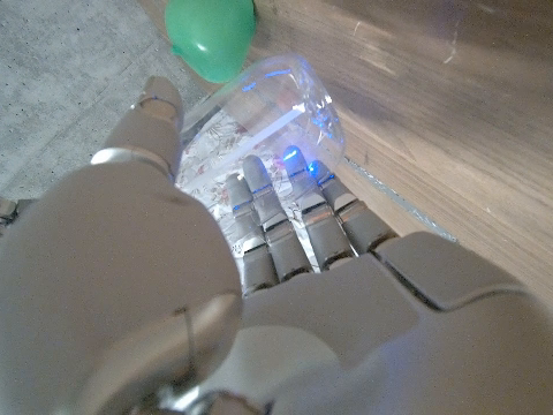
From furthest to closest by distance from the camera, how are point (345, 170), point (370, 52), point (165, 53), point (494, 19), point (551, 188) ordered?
point (165, 53) → point (345, 170) → point (370, 52) → point (551, 188) → point (494, 19)

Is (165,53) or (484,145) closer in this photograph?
(484,145)

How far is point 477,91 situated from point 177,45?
0.219m

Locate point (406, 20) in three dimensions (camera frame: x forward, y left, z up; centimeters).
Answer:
(12.4, -6.4, 8.4)

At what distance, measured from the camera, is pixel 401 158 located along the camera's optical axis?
8.20 inches

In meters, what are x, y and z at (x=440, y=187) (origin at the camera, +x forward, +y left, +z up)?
(0.192, -0.128, 0.014)

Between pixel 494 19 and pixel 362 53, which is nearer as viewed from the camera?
pixel 494 19

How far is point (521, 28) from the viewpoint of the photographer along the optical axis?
0.090 meters

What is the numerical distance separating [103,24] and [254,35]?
0.640 metres

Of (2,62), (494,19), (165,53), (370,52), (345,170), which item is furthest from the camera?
(165,53)

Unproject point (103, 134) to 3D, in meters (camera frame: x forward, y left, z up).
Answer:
(0.823, 0.523, 0.203)

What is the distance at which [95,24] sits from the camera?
68.1 cm

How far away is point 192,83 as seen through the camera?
0.898m

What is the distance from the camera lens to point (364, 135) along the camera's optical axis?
0.232 metres

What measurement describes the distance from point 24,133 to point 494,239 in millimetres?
994

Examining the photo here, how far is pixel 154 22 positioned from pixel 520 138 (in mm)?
837

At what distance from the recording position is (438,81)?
13.2 centimetres

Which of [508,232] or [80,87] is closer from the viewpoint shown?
[508,232]

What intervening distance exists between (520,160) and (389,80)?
0.268ft

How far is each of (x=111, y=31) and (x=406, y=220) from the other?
829mm

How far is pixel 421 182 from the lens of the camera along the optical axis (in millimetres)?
211

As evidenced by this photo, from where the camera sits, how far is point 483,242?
197 mm

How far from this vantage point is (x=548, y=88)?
0.309 feet
